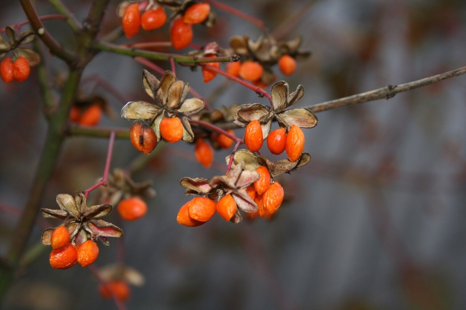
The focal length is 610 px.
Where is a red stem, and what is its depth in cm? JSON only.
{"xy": [240, 82], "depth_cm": 12.0}
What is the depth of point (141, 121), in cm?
11.9
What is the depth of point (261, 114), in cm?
12.3
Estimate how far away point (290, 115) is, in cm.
12.3
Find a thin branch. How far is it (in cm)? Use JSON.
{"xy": [161, 55], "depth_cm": 12.4}
